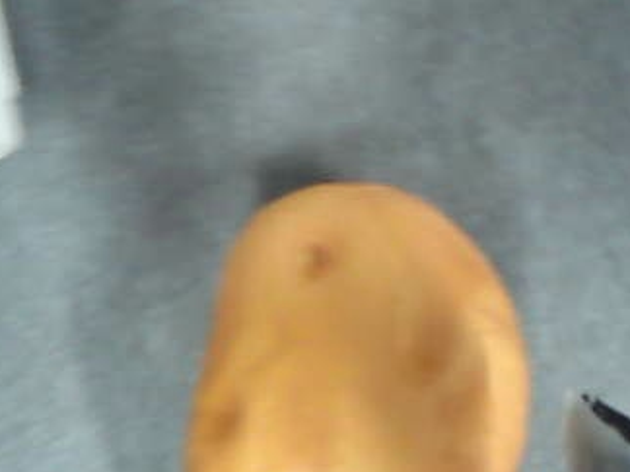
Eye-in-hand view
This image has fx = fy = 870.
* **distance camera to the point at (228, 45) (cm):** 20.8
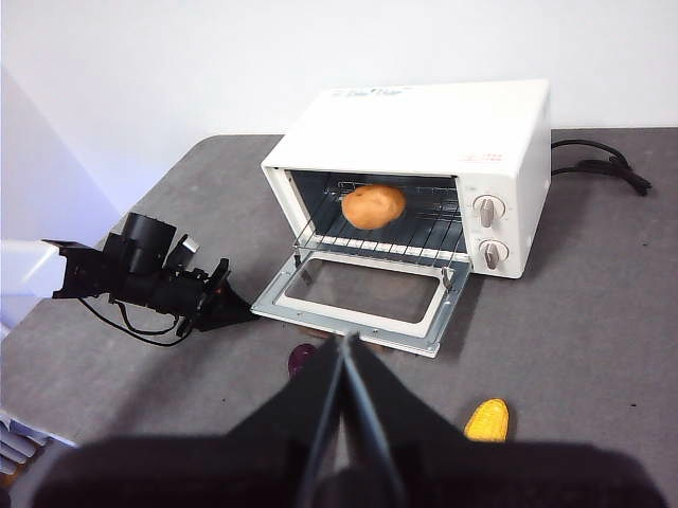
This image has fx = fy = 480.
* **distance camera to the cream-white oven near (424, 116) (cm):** 64.7
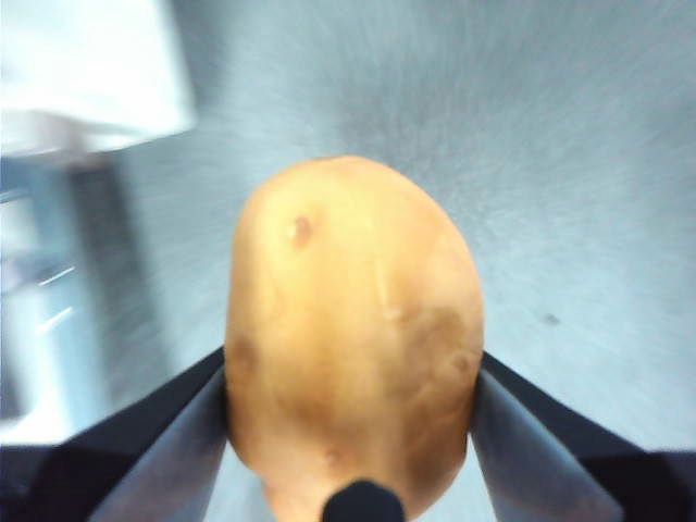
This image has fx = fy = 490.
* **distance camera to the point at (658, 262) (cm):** 23.6
